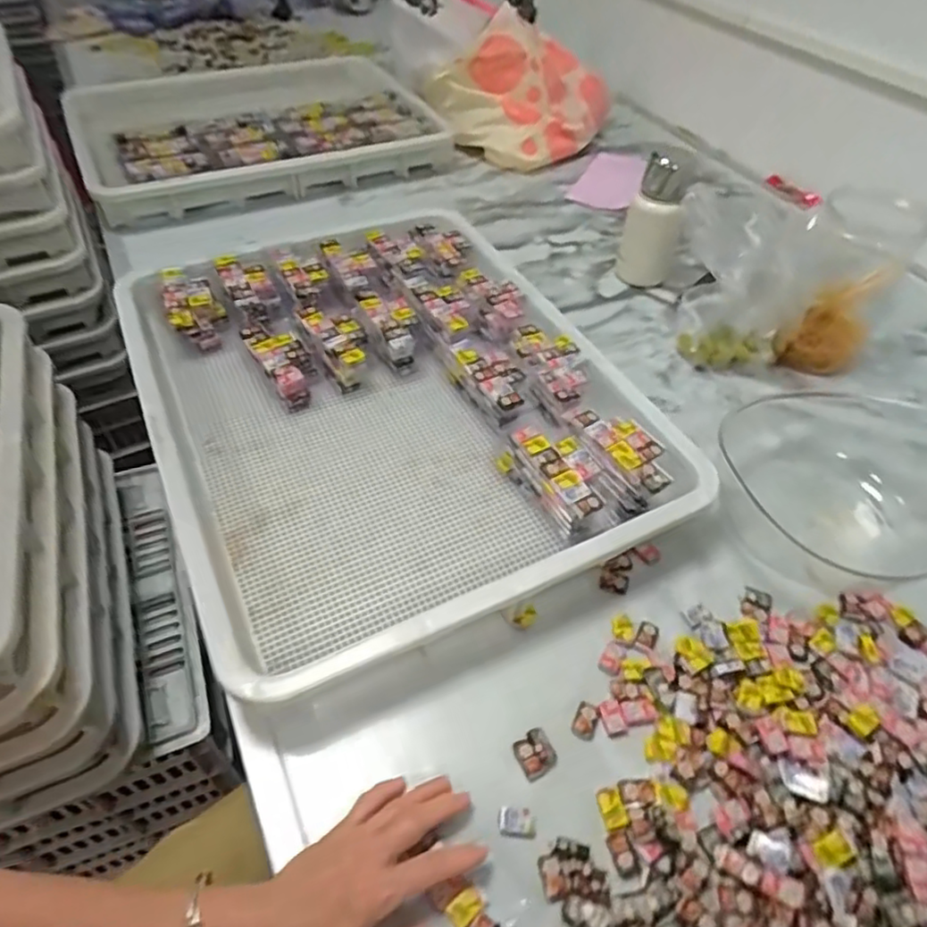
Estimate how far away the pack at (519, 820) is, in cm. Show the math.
Edge pixels: (498, 822), (534, 822)
Physical size: about 2.7 cm
Apparent size = 534 - 498 = 36 px
Focal length: about 630 px
Depth = focal length * physical size / apparent size = 630 * 2.7 / 36 = 47.2 cm
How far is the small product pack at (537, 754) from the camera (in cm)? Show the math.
Edge pixels: (526, 733), (547, 772)
Physical size: about 3.5 cm
Apparent size = sqrt((547 - 526)^2 + (772 - 733)^2) = 44 px
Depth = focal length * physical size / apparent size = 630 * 3.5 / 44 = 50.1 cm
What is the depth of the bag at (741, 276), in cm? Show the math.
Edge pixels: (739, 185), (728, 369)
Physical size: about 22.9 cm
Apparent size = sqrt((739 - 728)^2 + (369 - 185)^2) = 184 px
Depth = focal length * physical size / apparent size = 630 * 22.9 / 184 = 78.4 cm
